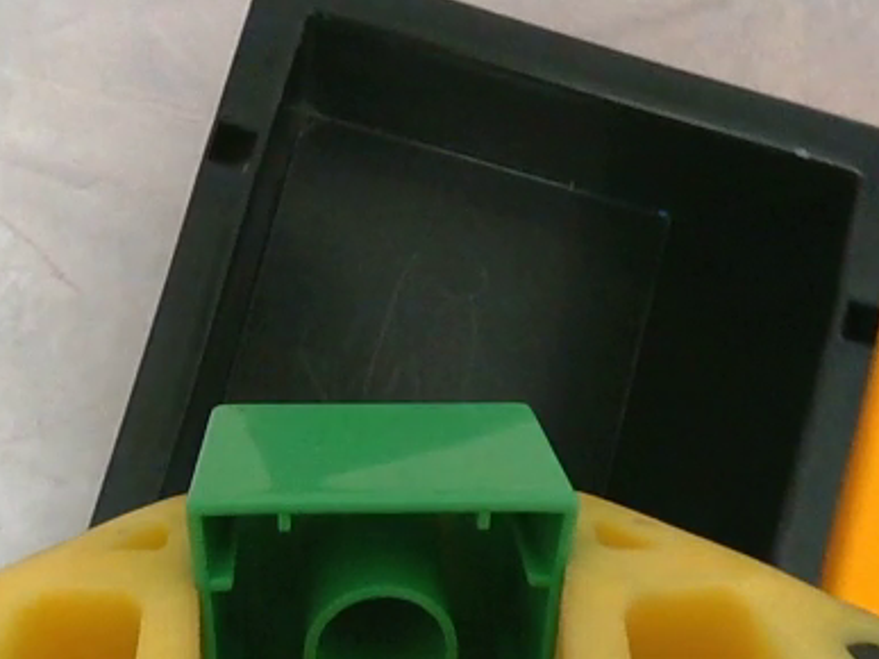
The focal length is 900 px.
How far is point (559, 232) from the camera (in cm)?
22.5
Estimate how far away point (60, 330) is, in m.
0.215
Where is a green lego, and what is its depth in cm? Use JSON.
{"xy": [378, 544], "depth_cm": 7.8}
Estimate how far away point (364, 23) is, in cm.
14.9
